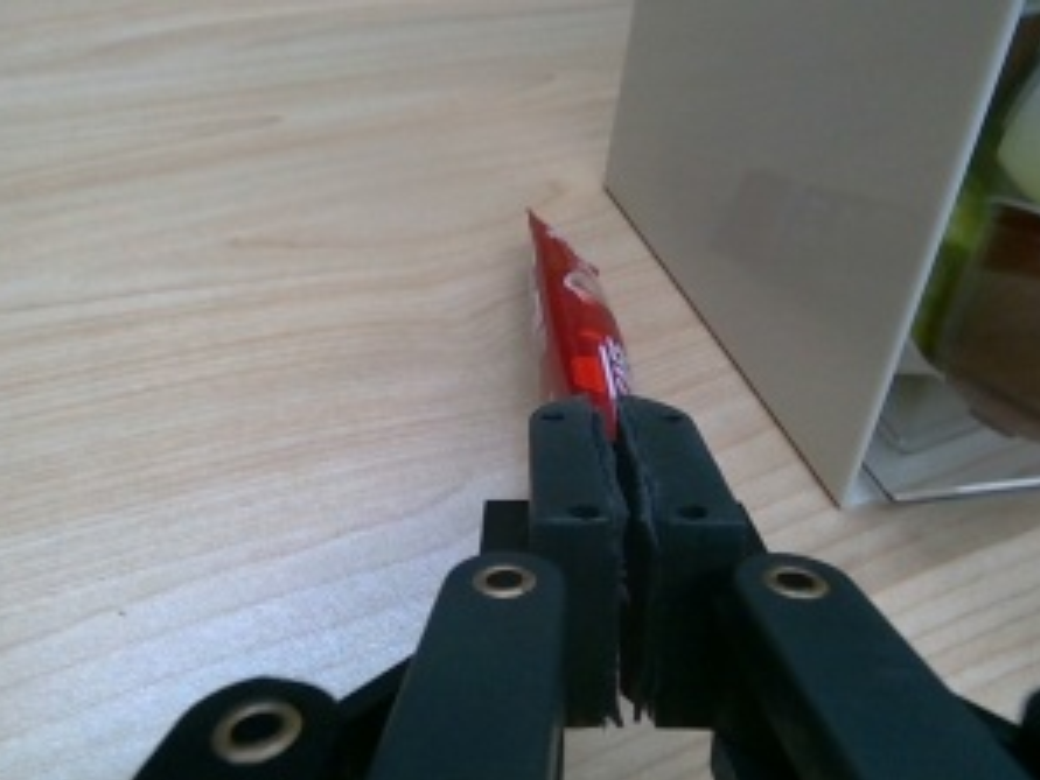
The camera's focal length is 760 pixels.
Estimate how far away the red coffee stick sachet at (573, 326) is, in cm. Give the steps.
Actual size ≈ 1.7 cm
Endpoints: (537, 330), (613, 322)
Size in the image = √((613 − 537)² + (330 − 322)²) = 76 px
Distance from the camera = focal length × actual size / size in the image = 760 × 1.7 / 76 = 17.0 cm
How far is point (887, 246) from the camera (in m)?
0.14
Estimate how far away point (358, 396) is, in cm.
17.9
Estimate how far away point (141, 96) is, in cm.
24.5
